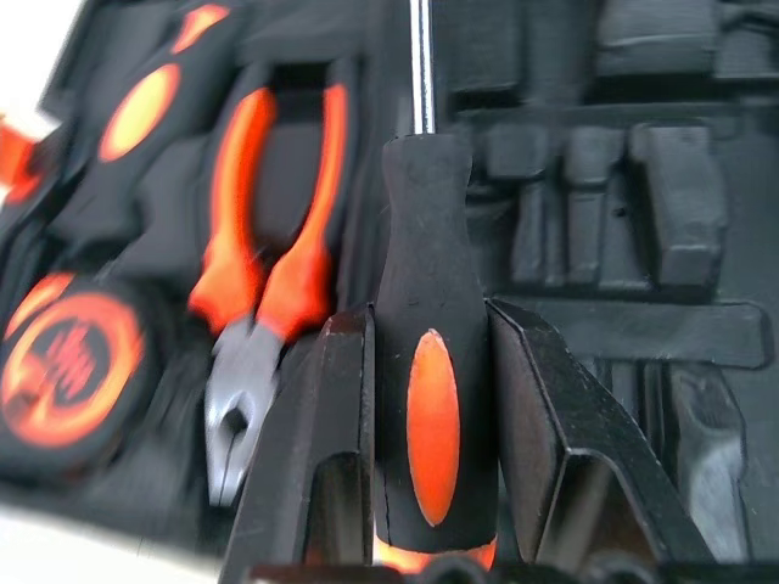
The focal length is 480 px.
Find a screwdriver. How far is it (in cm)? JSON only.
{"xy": [429, 403], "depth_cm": 7.9}
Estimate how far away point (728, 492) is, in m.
0.112
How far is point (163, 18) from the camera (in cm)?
19.7
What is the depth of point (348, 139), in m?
0.158
